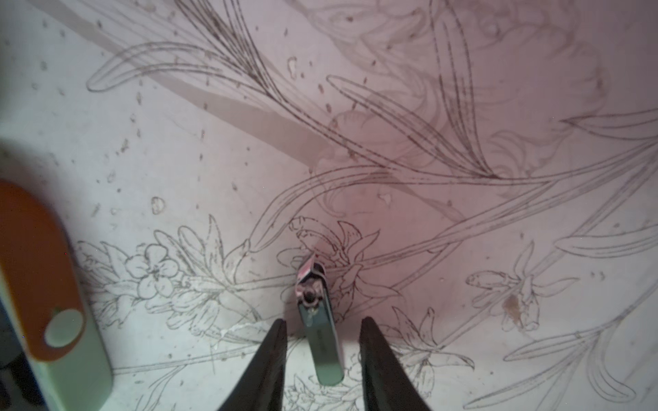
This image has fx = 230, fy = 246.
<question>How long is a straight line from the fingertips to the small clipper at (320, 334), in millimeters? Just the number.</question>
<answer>6</answer>
